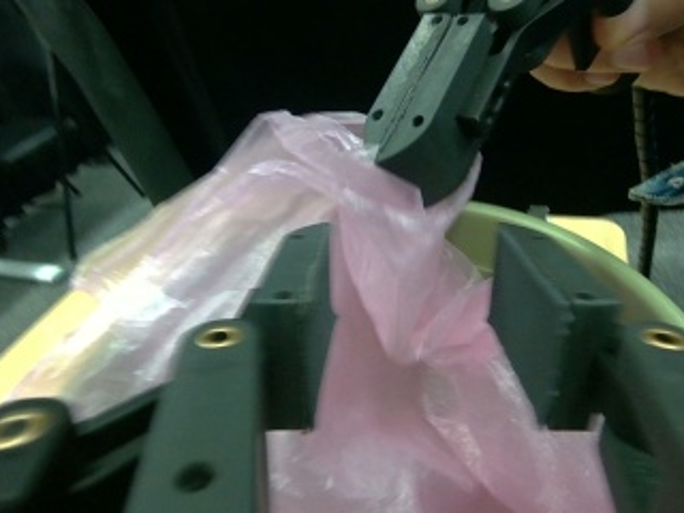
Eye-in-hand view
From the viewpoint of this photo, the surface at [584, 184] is 113 cm away.
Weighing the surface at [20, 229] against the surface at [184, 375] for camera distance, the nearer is the surface at [184, 375].
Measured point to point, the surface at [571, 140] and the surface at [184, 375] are 119 cm apart.
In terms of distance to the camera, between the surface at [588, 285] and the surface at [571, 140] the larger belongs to the surface at [571, 140].
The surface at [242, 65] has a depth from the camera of 130 cm.
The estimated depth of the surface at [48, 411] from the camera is 6 cm.
